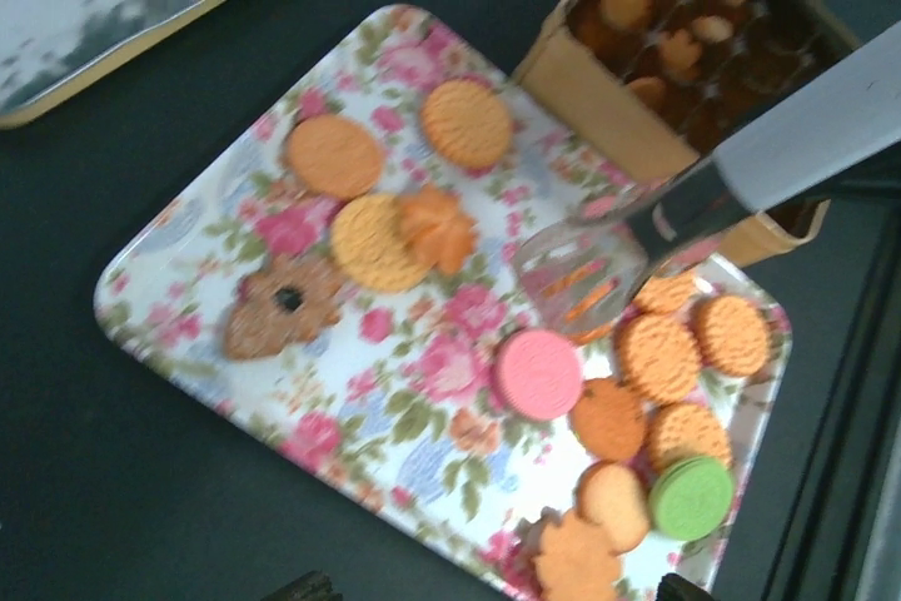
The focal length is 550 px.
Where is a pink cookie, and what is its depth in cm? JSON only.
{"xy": [536, 368], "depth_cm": 26.2}
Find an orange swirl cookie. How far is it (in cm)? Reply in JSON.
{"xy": [727, 324], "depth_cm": 30.8}
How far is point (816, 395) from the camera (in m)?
0.339
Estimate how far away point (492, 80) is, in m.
0.291
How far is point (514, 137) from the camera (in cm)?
30.2
